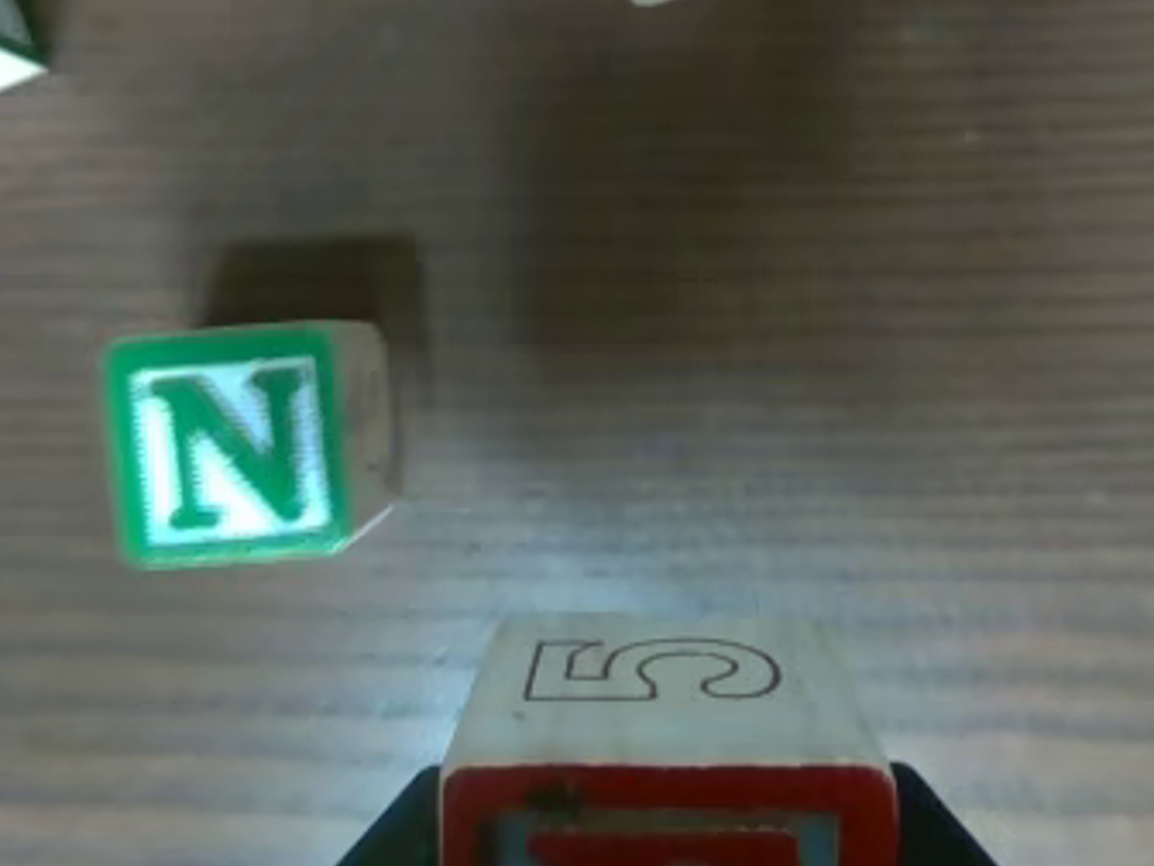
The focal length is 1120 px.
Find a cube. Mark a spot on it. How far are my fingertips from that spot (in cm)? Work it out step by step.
Where the fingertips would meet: at (633, 836), depth ≈ 9.5 cm
Cube: at (671, 785), depth ≈ 7.2 cm
Ahead = object depth − fingertip depth = 7.2 − 9.5 = -2.3 cm
Right of the fingertips ≈ 0.3 cm
Down from the fingertips ≈ -1.2 cm
Distance = √(ahead² + right² + down²) = √((-2.3)² + 0.3² + (-1.2)²) = 2.6 cm
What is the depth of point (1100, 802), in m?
0.18
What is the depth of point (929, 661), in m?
0.17
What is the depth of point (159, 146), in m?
0.17
